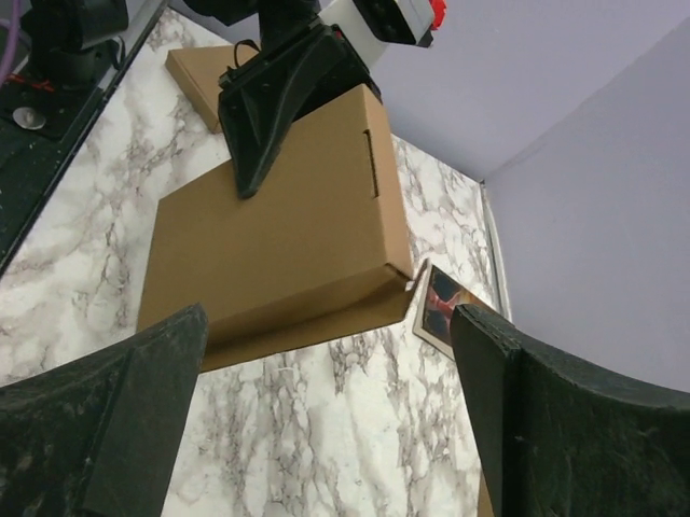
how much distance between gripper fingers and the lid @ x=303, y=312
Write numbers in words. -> nine centimetres
